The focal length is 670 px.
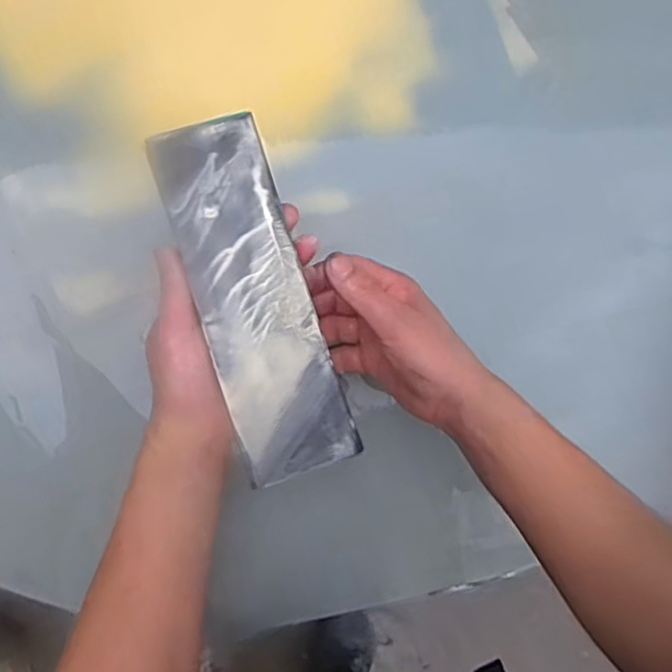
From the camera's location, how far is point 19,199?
539mm

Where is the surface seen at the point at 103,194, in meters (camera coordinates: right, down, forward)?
(-0.202, -0.123, 0.557)

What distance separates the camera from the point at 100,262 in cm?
54.7

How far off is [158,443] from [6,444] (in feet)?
0.730

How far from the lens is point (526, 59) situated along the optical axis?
0.606m

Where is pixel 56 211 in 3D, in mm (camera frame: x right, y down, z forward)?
(-239, -107, 543)

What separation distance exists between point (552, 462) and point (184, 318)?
9.74 inches

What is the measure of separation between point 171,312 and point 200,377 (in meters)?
0.045

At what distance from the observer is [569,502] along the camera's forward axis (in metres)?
0.448

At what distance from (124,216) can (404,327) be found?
10.74 inches

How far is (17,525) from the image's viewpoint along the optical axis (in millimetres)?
551

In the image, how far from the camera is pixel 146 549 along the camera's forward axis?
1.286ft

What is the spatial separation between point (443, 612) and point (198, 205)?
126.3 cm

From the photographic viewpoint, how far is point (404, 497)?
61.2cm

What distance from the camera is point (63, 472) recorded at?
0.543 metres

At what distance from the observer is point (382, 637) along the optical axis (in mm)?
1441

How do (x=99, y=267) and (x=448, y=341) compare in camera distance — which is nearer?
(x=448, y=341)

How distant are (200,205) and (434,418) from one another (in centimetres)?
21.0

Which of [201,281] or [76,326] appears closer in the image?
[201,281]

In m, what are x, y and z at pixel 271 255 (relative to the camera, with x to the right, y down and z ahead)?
(-0.042, -0.051, 0.423)

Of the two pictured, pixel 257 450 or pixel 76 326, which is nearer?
pixel 257 450
